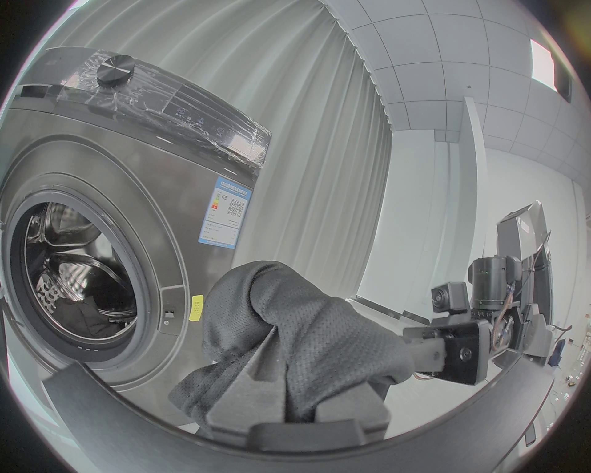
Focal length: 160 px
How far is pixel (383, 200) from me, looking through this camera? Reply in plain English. 2.23 meters from the camera.
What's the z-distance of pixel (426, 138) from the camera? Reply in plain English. Its depth is about 1.84 meters.
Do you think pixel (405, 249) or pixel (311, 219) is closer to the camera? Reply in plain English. Pixel (311, 219), by the look of it.
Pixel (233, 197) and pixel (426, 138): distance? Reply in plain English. That's roughly 3.11 meters.
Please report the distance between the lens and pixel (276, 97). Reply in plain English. The camera is 0.71 meters from pixel (276, 97).
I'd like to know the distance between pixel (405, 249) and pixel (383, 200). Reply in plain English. Around 0.80 meters, point to point.
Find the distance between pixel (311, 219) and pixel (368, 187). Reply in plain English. Roughly 1.02 meters.
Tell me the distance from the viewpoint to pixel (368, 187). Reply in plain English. Pixel (368, 187) sits about 1.66 meters away.
